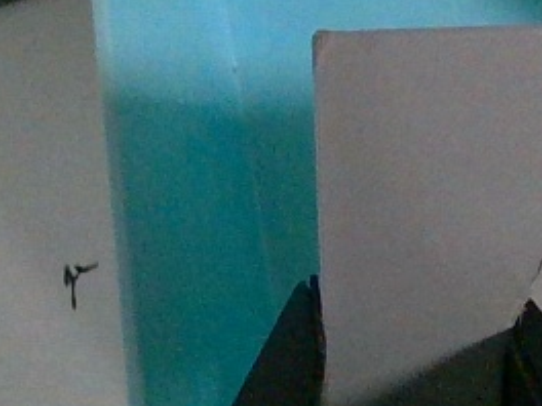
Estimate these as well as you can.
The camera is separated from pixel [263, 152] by 27 centimetres.
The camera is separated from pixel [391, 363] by 9 centimetres.
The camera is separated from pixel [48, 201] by 29 centimetres.
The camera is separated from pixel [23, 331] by 28 centimetres.
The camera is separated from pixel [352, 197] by 9 centimetres.
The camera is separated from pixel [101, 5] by 18 centimetres.
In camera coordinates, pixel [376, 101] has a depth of 9 centimetres.
